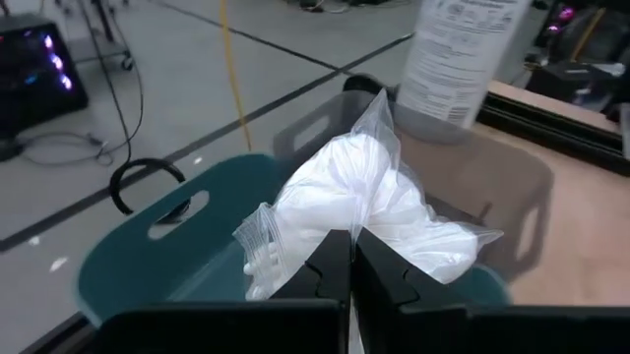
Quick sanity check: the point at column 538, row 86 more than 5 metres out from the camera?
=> no
